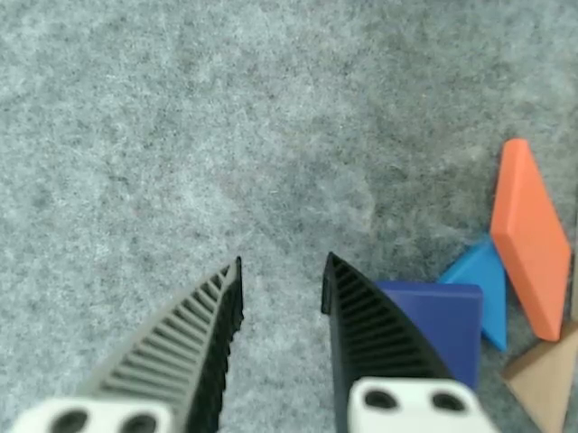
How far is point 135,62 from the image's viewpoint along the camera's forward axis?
14.8 cm

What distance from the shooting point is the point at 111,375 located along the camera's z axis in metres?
0.08

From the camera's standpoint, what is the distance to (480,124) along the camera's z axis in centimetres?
15.5

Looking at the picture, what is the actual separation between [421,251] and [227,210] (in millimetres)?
75

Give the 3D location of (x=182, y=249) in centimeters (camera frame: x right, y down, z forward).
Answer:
(-3.6, 1.4, 15.1)

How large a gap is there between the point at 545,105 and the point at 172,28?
14.1 cm

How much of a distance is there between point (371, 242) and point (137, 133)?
9.5 cm

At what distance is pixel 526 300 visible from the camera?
13.8 centimetres

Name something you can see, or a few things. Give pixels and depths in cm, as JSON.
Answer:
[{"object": "dark blue triangle", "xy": [456, 326], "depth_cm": 12.8}]

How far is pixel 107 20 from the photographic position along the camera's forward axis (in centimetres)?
14.6

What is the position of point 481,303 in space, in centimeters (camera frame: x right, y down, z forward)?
(6.2, 2.8, 12.7)

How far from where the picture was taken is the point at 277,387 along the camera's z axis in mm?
156

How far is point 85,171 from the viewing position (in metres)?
0.15

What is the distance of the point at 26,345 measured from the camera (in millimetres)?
153

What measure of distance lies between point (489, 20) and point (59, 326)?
19.6cm
